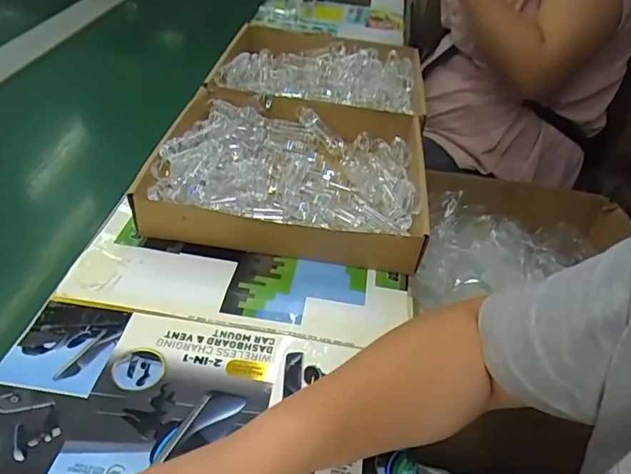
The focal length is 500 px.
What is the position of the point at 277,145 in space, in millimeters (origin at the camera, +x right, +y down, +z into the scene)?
(-51, -121, 664)

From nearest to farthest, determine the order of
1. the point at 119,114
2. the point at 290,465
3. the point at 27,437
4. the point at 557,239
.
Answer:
1. the point at 290,465
2. the point at 27,437
3. the point at 557,239
4. the point at 119,114

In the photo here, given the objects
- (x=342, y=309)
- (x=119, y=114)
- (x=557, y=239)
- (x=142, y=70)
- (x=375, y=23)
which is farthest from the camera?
(x=119, y=114)

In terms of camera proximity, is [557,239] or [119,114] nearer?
[557,239]

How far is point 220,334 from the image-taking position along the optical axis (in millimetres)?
449

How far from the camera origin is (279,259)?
52.9cm

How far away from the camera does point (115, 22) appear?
1.290m

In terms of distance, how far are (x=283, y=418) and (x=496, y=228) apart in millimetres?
645

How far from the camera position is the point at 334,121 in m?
0.705

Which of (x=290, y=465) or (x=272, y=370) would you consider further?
(x=272, y=370)

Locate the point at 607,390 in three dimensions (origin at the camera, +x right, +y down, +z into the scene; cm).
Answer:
(17.5, 9.2, 29.9)

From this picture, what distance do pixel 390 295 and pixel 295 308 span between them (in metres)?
0.100

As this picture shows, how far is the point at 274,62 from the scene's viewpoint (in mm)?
838

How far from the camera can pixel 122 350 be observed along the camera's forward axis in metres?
0.426

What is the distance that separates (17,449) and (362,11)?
1.132 meters

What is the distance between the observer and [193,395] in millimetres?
400

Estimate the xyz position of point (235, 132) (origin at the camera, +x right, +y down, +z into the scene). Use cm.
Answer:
(-10.2, -13.3, 63.3)

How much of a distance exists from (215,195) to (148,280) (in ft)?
0.368

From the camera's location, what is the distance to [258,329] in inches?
17.96

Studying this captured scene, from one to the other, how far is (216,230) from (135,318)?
0.391 ft

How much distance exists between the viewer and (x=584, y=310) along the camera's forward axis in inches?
12.11

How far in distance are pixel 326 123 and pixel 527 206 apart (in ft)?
1.281

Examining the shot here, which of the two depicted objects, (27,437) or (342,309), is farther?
(342,309)
